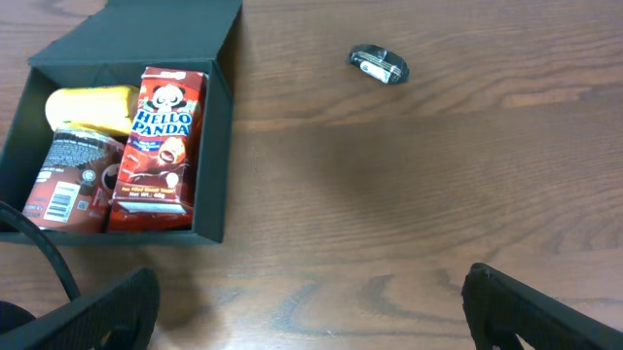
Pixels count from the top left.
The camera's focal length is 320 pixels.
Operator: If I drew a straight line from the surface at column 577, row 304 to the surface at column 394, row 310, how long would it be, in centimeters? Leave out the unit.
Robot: 18.6
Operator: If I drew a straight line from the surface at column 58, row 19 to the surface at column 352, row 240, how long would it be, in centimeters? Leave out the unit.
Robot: 51.7
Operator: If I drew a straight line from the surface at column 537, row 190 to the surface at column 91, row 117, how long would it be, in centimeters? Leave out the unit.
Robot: 50.2
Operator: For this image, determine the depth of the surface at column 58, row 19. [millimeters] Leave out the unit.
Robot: 453
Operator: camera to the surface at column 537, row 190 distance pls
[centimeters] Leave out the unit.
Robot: 35.8
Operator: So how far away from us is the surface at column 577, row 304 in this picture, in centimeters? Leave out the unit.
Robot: 31.8
